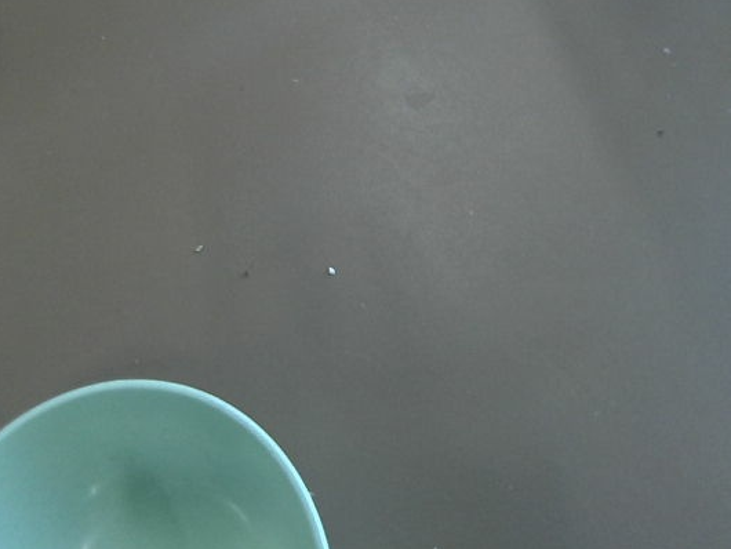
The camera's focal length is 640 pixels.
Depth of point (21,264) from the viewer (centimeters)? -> 31.9cm
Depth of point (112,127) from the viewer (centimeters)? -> 34.3cm
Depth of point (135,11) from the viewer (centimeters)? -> 37.0cm
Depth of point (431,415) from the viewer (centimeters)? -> 27.1cm
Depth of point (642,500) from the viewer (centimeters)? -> 25.2cm
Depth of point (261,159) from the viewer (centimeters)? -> 32.5cm
